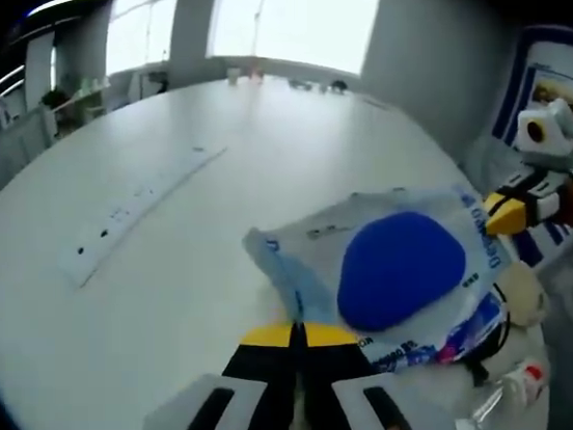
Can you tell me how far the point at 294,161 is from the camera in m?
0.33

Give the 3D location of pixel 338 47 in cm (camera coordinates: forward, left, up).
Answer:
(166.2, -49.8, 165.7)

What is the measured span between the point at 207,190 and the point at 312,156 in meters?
0.19

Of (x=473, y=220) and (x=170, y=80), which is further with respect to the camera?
(x=170, y=80)

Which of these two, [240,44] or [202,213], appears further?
[240,44]

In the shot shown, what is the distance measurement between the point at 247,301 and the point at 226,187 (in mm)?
148

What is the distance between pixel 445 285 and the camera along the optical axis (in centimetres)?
12.1

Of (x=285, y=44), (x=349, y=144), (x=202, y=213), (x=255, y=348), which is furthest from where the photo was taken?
(x=285, y=44)

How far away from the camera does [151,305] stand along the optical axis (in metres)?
0.13

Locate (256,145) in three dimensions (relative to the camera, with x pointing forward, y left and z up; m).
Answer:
(0.360, 0.050, 0.117)

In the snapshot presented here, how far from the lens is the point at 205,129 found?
0.40 meters

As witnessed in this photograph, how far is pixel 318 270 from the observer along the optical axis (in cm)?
13.8

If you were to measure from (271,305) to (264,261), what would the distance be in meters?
0.04

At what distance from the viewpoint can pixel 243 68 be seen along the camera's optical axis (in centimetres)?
201.7

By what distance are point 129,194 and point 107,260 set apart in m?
0.10

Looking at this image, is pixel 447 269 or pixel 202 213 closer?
pixel 447 269

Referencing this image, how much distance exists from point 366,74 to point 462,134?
1.18 m

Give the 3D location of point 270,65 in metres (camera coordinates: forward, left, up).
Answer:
(1.950, 0.177, 1.582)

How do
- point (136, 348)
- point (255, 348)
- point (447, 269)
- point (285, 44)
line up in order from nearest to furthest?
point (255, 348)
point (136, 348)
point (447, 269)
point (285, 44)

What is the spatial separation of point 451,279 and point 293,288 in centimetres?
11.7

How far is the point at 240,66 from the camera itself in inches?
79.50

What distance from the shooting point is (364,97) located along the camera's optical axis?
4.645 feet

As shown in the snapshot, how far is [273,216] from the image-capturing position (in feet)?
0.75
